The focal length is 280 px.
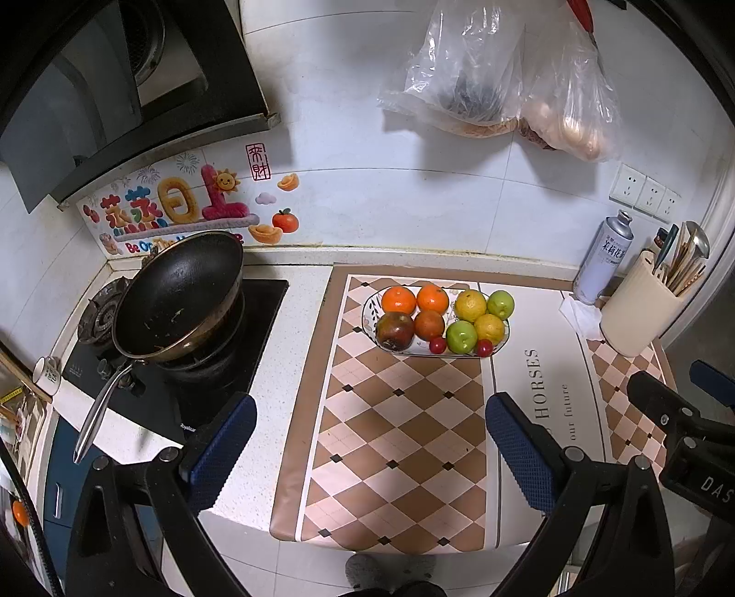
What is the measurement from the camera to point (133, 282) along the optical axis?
1.473 feet

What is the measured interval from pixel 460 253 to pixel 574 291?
12.54 inches

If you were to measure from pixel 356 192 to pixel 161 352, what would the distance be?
446 millimetres

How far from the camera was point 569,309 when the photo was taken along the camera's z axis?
532 millimetres

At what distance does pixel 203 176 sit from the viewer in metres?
0.487

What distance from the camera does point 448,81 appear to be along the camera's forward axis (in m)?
0.238

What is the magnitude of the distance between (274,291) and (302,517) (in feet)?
1.497

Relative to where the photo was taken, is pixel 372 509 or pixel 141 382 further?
pixel 141 382

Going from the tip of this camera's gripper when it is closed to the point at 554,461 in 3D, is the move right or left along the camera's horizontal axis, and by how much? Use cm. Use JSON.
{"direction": "right", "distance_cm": 5.6}

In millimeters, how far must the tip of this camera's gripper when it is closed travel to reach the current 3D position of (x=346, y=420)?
322

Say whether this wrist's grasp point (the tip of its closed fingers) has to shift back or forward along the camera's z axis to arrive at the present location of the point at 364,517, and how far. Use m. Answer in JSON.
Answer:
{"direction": "forward", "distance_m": 0.190}

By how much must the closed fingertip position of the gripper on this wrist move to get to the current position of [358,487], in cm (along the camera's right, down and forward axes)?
(-1.6, 21.9, 22.0)

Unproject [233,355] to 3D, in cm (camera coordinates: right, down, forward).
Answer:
(-26.3, 8.4, 49.6)

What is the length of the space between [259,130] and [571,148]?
47.4 cm

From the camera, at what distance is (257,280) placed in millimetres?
625

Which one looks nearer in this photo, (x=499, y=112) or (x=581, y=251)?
(x=499, y=112)

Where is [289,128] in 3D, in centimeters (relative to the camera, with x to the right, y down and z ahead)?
(-14.4, -32.7, 41.4)

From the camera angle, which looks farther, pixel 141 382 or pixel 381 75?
pixel 141 382

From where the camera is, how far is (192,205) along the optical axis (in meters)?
0.547

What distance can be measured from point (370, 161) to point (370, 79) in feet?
0.518

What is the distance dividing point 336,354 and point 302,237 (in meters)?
0.288

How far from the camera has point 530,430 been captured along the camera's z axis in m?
0.080

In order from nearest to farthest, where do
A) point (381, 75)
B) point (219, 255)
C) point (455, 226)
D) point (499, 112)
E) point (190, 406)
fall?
point (499, 112), point (381, 75), point (190, 406), point (219, 255), point (455, 226)

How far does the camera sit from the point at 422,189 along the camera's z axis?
49.7cm

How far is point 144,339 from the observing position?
0.425 m

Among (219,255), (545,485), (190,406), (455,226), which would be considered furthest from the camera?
(455,226)

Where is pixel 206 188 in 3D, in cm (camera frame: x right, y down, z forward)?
(-36.7, -27.5, 51.2)
